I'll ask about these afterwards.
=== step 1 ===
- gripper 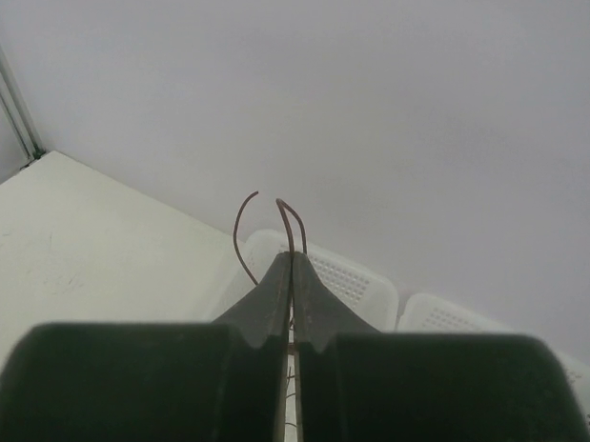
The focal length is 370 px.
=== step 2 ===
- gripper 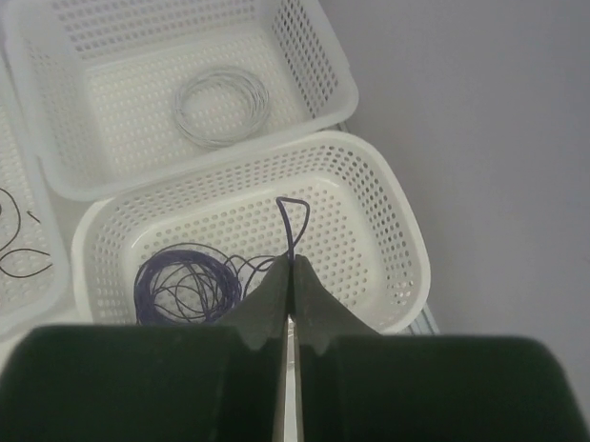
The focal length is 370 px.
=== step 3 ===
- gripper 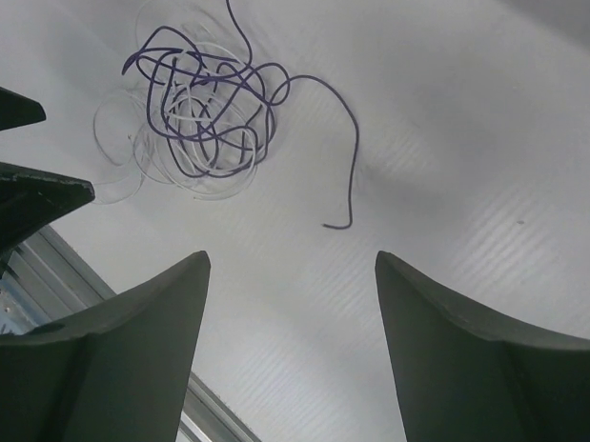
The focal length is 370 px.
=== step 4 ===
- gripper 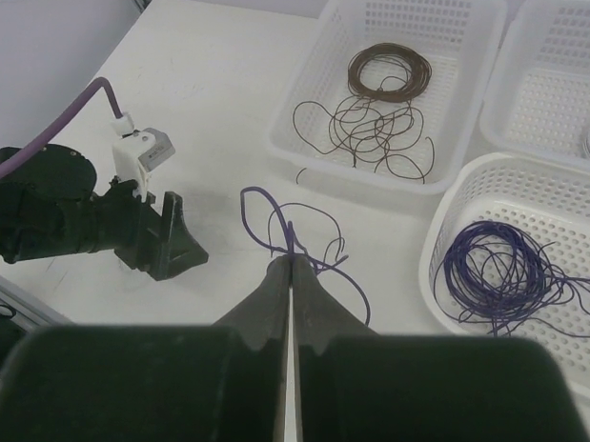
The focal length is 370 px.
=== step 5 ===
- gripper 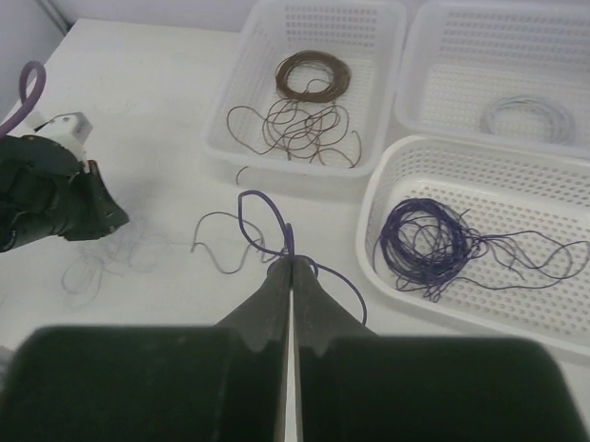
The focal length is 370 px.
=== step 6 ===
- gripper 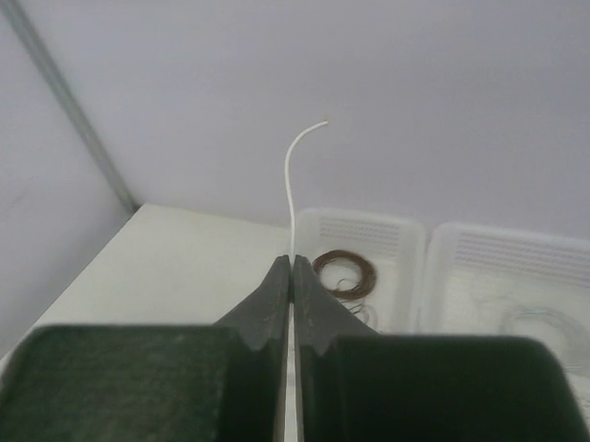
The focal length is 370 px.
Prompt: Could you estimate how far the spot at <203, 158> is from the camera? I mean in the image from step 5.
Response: 26.0 inches

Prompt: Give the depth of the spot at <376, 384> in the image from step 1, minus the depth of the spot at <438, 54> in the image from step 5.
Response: -24.9 inches

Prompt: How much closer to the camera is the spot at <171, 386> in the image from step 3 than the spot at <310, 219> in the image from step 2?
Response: 15.3 inches

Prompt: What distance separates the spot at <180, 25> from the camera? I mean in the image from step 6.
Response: 25.1 inches

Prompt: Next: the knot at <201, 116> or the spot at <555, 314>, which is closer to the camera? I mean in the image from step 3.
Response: the spot at <555, 314>

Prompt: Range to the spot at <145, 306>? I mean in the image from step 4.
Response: 22.4 inches

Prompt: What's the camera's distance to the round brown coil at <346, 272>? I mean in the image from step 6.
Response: 31.0 inches

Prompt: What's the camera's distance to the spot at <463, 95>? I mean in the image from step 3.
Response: 8.6 inches

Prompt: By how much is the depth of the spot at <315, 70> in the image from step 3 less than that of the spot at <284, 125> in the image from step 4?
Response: 11.8 inches

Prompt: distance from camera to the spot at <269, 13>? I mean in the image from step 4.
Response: 30.7 inches

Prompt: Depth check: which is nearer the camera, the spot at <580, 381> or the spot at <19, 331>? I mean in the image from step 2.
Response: the spot at <580, 381>

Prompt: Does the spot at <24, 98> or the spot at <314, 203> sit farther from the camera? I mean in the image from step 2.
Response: the spot at <314, 203>

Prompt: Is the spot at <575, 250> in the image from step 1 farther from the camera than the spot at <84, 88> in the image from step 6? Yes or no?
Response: no

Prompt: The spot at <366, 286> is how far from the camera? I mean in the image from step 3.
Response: 10.0 inches

